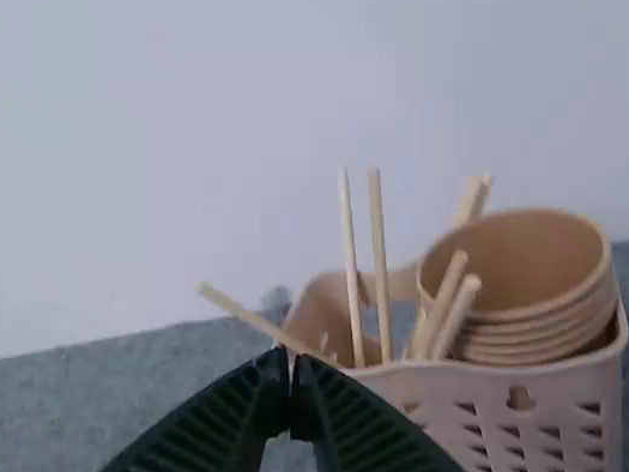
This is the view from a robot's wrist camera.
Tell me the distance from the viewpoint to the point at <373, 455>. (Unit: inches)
3.5 inches.
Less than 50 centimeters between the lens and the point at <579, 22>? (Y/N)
Y.
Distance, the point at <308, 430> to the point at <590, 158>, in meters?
0.409 meters.
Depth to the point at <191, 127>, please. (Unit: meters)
0.472 meters.
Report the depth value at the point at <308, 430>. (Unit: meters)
0.111 meters.
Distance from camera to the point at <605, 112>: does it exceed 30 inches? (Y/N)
N.
